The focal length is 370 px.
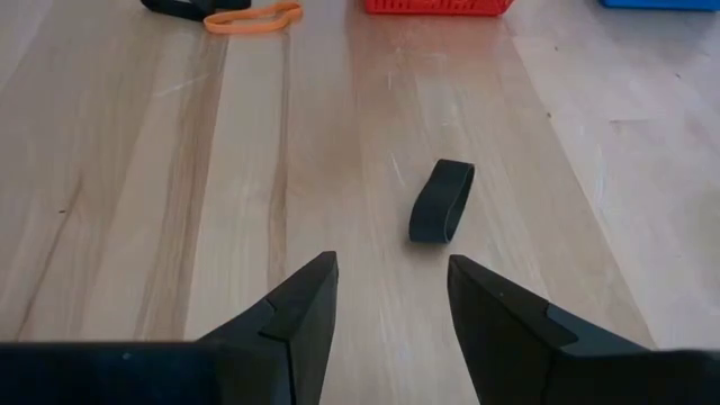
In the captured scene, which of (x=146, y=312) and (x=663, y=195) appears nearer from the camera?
(x=146, y=312)

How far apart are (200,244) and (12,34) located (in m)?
0.24

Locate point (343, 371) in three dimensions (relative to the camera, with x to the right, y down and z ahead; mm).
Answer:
(-9, 78, 168)

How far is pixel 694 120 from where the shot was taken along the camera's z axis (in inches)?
10.89

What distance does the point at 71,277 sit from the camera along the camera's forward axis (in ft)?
0.59

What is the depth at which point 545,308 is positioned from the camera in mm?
71

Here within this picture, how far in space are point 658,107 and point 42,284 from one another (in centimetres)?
41.9

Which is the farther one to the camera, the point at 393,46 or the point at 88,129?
the point at 393,46

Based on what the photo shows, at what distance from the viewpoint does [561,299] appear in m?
0.19

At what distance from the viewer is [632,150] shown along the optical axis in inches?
10.06

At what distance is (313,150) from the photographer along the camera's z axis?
233mm

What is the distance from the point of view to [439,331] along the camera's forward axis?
7.12 inches

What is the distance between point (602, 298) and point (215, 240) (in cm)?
21.3

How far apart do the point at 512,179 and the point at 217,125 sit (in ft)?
0.64

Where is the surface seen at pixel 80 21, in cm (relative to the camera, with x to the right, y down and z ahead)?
(-21.9, -14.2, 28.0)

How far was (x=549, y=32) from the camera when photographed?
324mm

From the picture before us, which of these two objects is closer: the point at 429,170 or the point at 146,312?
the point at 146,312
